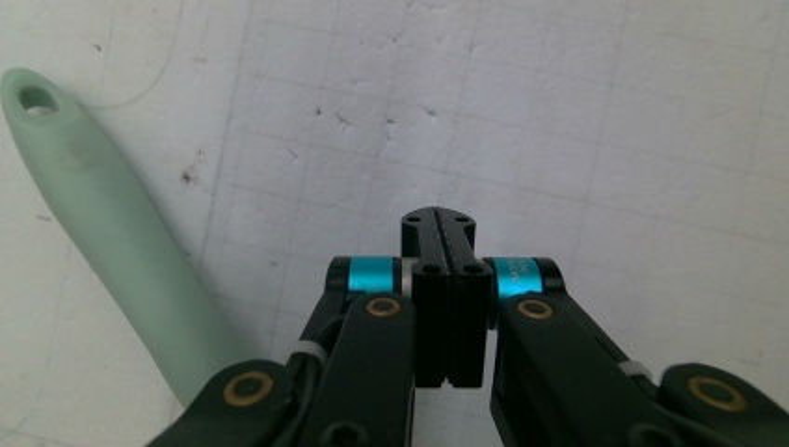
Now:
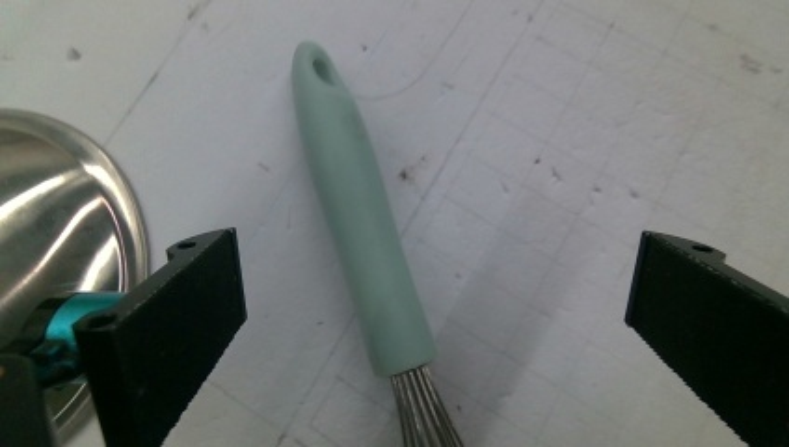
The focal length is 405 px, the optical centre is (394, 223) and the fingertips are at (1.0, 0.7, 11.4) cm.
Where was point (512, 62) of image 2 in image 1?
[260, 6]
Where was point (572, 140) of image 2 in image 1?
[349, 74]
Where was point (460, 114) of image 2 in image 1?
[222, 88]
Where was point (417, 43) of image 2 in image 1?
[152, 21]
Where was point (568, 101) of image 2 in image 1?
[332, 30]
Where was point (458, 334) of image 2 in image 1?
[292, 322]
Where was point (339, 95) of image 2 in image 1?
[61, 123]
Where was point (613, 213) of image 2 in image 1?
[413, 141]
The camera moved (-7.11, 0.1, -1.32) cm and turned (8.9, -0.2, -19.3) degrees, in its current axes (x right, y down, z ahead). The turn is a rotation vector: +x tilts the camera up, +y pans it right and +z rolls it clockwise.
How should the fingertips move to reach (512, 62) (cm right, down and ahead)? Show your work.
In image 1: (260, 6)
Lens distortion: small
Corrected for the turn = (260, 6) rotated by (-8.9, 0.2, 19.3) degrees = (335, 52)
Disparity in x = 335 − 512 = -177 px
Pixels from centre = 335 − 394 = -59 px
Depth = (focal length × move right − pixels from centre × move ahead) ÷ disparity = (405 × (-7.11) − (-59) × (-1.32)) ÷ (-177) = (-2879.55 − 77.88) ÷ (-177) = -2957.43 ÷ (-177) = 16.7 cm
Right of the camera = (x − centre x) × depth ÷ focal length = (512 − 394) × 16.7 ÷ 405 = 4.9 cm
Down from the camera = (y − centre y) × depth ÷ focal length = (62 − 223) × 16.7 ÷ 405 = -6.6 cm
From the fingertips = (right, down, depth) − fingertips = (4.9, -6.6, 16.7) − (1.0, 0.7, 11.4) = (3.9, -7.3, 5.3) cm
Between the fingers? no
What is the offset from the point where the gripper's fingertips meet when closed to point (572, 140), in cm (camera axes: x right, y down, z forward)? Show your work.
In image 1: (349, 74)
Lens distortion: small
Corrected for the turn = (349, 74) rotated by (-8.9, 0.2, 19.3) degrees = (392, 135)
Disparity in x = 392 − 572 = -180 px
Pixels from centre = 392 − 394 = -2 px
Depth = (focal length × move right − pixels from centre × move ahead) ÷ disparity = (405 × (-7.11) − (-2) × (-1.32)) ÷ (-180) = (-2879.55 − 2.64) ÷ (-180) = -2882.19 ÷ (-180) = 16.0 cm
Right of the camera = (x − centre x) × depth ÷ focal length = (572 − 394) × 16.0 ÷ 405 = 7.0 cm
Down from the camera = (y − centre y) × depth ÷ focal length = (140 − 223) × 16.0 ÷ 405 = -3.3 cm
From the fingertips = (right, down, depth) − fingertips = (7.0, -3.3, 16.0) − (1.0, 0.7, 11.4) = (6.0, -4.0, 4.6) cm
Between the fingers? no
